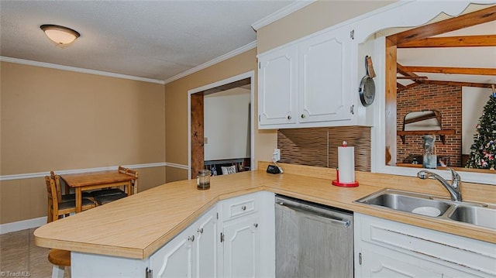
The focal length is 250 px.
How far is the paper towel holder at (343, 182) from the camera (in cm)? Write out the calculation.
Opposite edges: (331, 183), (358, 183)
True size ≈ 20.5 cm
Apparent size = 358 − 331 = 27 px
Depth = focal length × true size ÷ apparent size = 250 × 20.5 ÷ 27 = 189.8 cm
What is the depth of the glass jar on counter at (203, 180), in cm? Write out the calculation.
Opposite edges: (203, 169), (203, 189)
True size ≈ 15.3 cm
Apparent size = 189 − 169 = 20 px
Depth = focal length × true size ÷ apparent size = 250 × 15.3 ÷ 20 = 191.2 cm
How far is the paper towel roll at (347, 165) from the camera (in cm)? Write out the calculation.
Opposite edges: (345, 146), (346, 184)
True size ≈ 28.4 cm
Apparent size = √((346 − 345)² + (184 − 146)²) = 38 px
Depth = focal length × true size ÷ apparent size = 250 × 28.4 ÷ 38 = 186.8 cm
